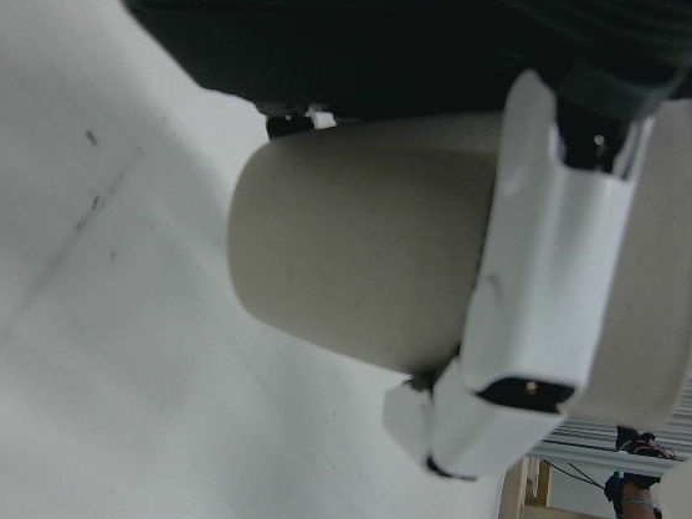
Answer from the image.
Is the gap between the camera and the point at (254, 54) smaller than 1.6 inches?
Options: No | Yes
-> No
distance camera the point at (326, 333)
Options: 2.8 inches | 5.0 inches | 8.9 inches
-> 5.0 inches
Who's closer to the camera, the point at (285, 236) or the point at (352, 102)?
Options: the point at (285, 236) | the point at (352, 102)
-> the point at (352, 102)
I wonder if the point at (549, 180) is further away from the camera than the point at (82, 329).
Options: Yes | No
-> No
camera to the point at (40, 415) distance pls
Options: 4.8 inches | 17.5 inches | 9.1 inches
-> 9.1 inches
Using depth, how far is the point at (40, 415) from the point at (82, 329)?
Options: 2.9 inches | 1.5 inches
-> 1.5 inches
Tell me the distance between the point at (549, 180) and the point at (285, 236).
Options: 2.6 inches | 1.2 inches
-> 2.6 inches
